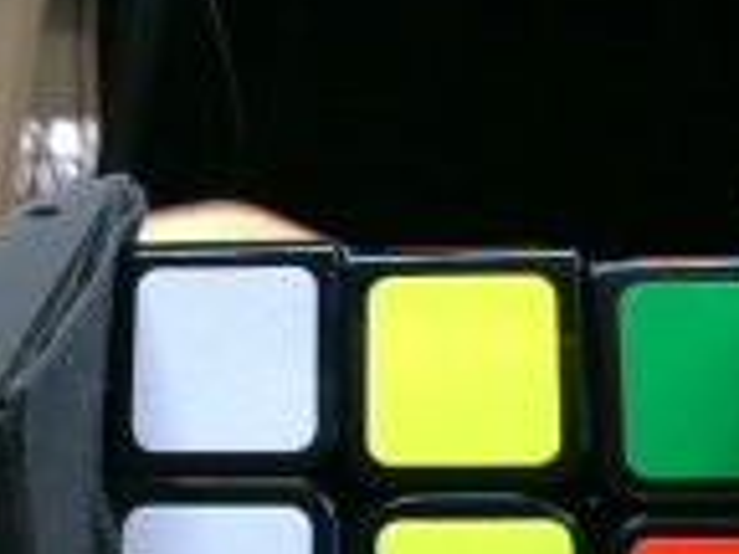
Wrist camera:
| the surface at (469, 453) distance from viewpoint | 9.4 cm |
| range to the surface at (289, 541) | 9.5 cm |
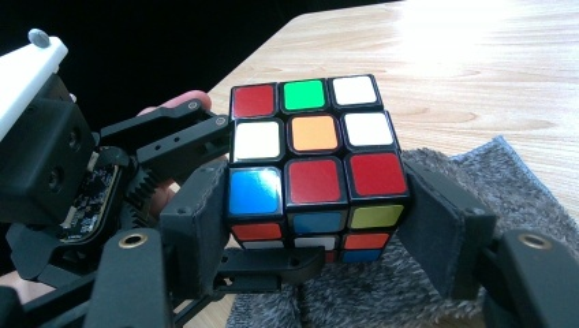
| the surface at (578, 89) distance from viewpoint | 23.0 cm |
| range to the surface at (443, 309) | 15.2 cm |
